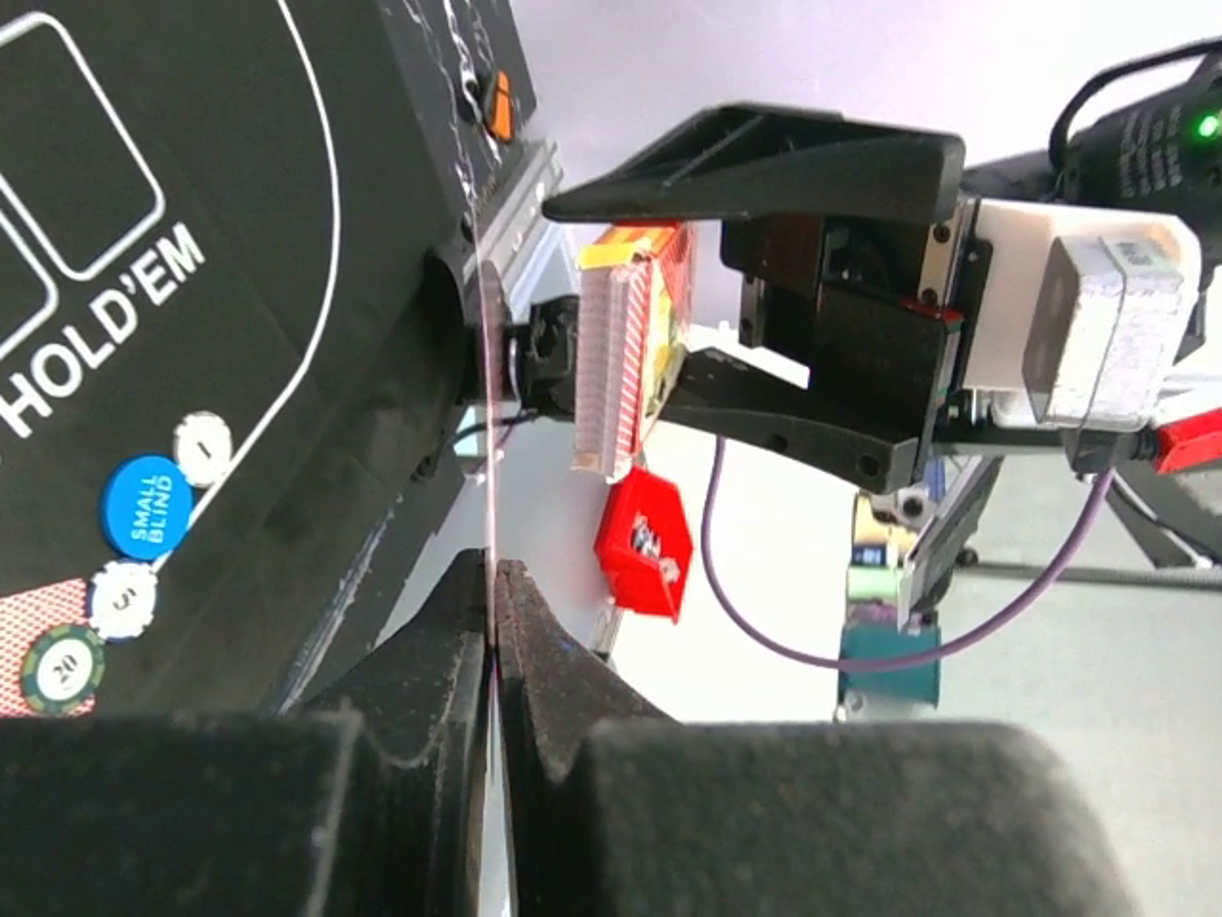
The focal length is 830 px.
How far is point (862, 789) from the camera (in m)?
0.032
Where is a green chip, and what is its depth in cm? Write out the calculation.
Position in the image: (63, 663)
Edges: (21, 670), (104, 670)
Apparent size = 104 - 21 = 83 px
Actual size ~ 3.5 cm
Distance from the camera = focal length * actual size / apparent size = 830 * 3.5 / 83 = 35.0 cm
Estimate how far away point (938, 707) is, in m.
2.581
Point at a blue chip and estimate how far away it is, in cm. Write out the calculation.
Position in the image: (144, 501)
Edges: (147, 455), (147, 560)
Apparent size = 560 - 455 = 105 px
Actual size ~ 5.1 cm
Distance from the camera = focal length * actual size / apparent size = 830 * 5.1 / 105 = 40.3 cm
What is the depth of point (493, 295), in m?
0.717
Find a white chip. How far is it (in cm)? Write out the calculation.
Position in the image: (126, 581)
Edges: (122, 562), (122, 639)
Apparent size = 639 - 562 = 77 px
Actual size ~ 3.6 cm
Distance from the camera = focal length * actual size / apparent size = 830 * 3.6 / 77 = 38.8 cm
